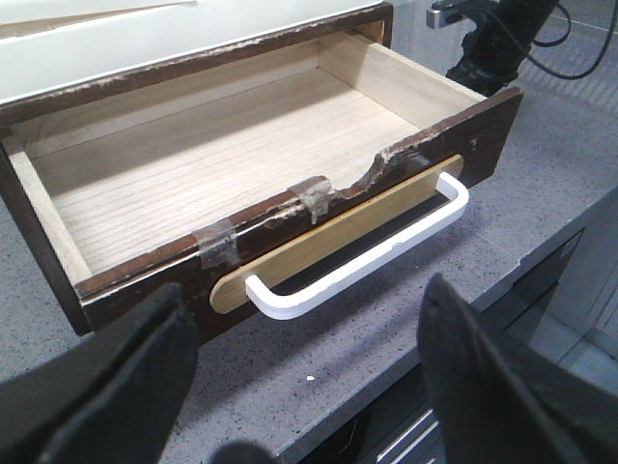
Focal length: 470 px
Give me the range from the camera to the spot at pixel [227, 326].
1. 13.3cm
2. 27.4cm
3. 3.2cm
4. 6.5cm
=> 2. 27.4cm
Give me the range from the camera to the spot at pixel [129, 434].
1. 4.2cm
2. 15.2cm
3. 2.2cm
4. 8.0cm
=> 4. 8.0cm
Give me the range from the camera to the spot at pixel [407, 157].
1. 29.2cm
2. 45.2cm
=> 1. 29.2cm
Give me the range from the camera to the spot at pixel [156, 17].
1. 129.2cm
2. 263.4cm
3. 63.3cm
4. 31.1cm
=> 4. 31.1cm
